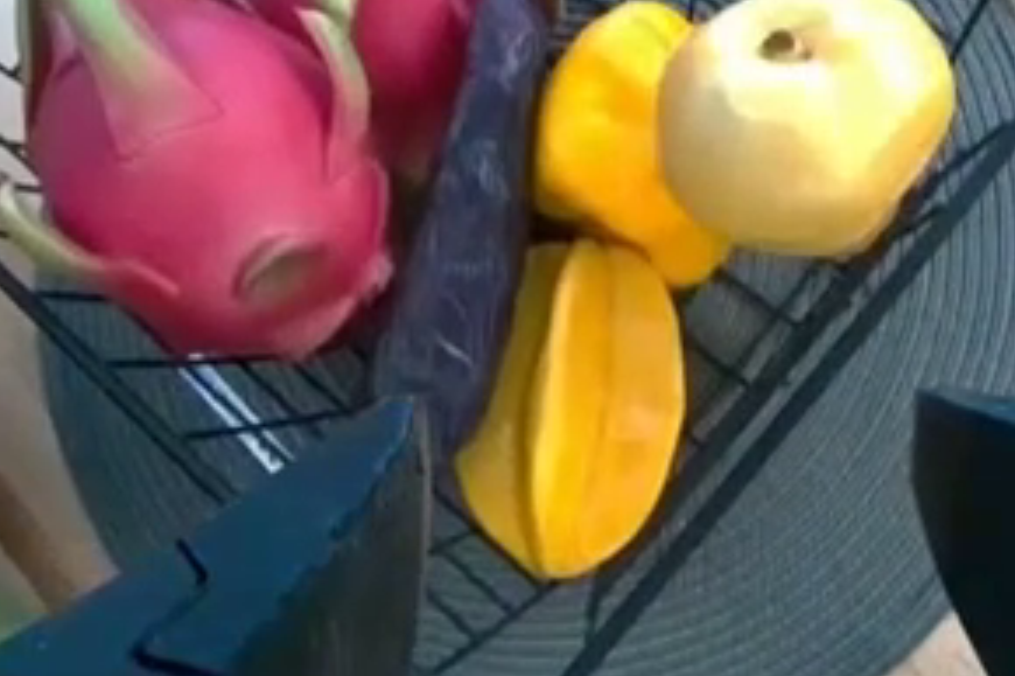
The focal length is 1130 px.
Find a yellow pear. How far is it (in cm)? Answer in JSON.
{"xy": [806, 106], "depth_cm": 27.2}
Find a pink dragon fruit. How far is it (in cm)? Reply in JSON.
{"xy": [215, 187], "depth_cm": 28.7}
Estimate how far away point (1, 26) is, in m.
0.466
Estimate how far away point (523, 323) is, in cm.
34.7
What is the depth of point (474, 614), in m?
0.383
